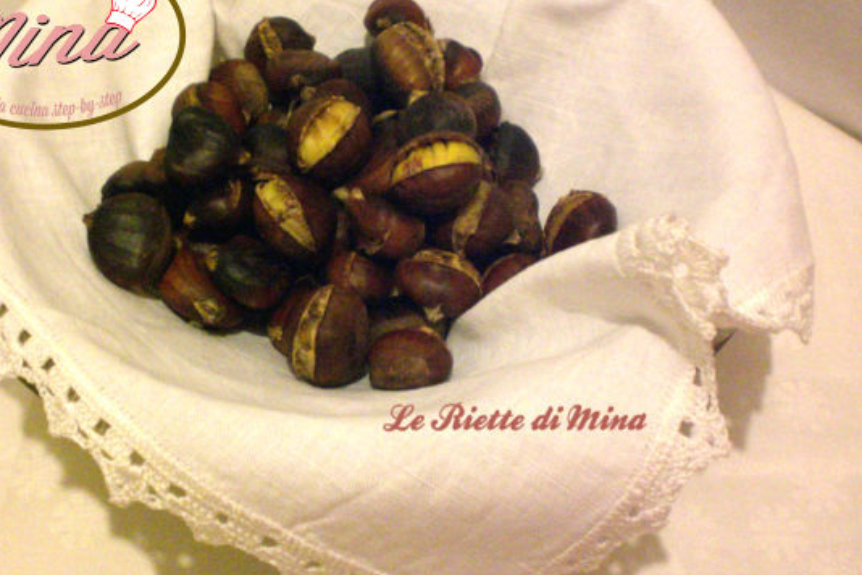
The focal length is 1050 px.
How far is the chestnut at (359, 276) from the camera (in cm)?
42.0
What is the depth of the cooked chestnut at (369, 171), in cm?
43.7
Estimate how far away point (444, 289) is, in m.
0.401
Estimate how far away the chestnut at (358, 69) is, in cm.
48.0
